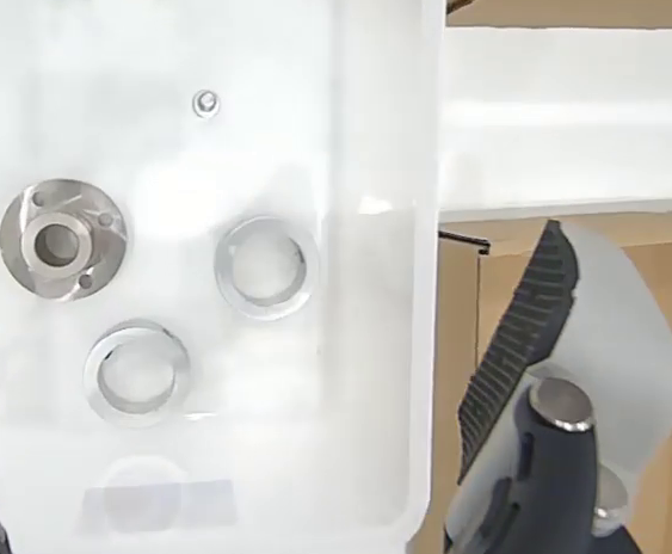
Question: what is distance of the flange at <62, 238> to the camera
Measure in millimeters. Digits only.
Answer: 243

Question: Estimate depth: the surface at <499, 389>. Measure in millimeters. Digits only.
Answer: 98

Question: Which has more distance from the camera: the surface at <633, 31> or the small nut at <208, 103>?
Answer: surface at <633, 31>

